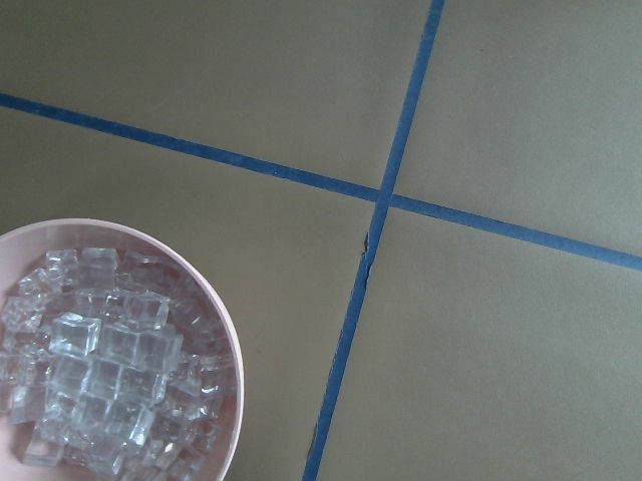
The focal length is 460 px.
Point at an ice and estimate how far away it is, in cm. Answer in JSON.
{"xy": [74, 333], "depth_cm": 30.7}
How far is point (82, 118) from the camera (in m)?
0.38
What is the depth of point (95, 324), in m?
0.31
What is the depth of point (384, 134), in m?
0.37
